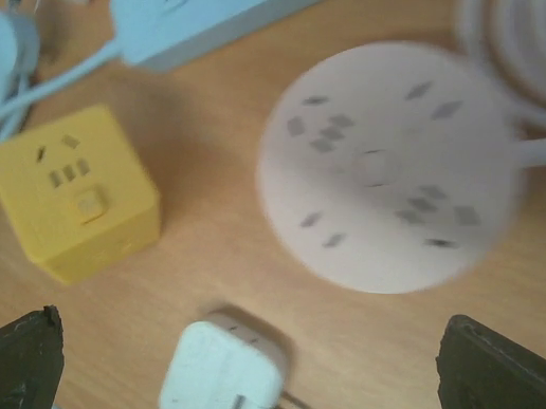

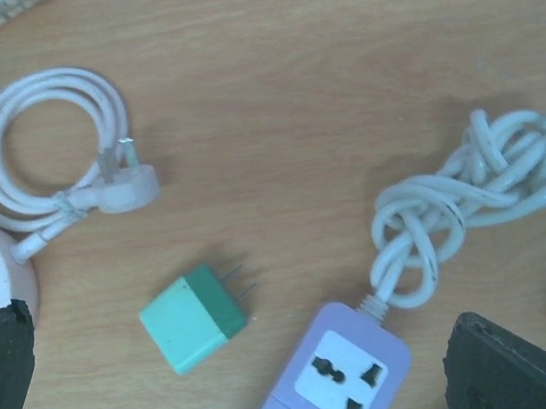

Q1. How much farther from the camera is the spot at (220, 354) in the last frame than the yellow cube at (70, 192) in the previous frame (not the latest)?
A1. 7.8 centimetres

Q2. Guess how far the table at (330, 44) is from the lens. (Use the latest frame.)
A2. ~28.6 centimetres

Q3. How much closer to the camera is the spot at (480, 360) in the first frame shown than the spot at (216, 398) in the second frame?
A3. 16.5 centimetres

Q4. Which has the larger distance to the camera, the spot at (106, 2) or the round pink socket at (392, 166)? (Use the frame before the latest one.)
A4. the spot at (106, 2)

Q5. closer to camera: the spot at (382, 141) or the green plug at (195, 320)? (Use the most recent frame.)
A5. the green plug at (195, 320)

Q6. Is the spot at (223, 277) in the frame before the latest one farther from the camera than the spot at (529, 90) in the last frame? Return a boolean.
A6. false

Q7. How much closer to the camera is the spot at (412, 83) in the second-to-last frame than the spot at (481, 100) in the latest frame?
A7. 11.5 centimetres

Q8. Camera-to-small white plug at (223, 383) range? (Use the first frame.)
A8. ~20.7 centimetres

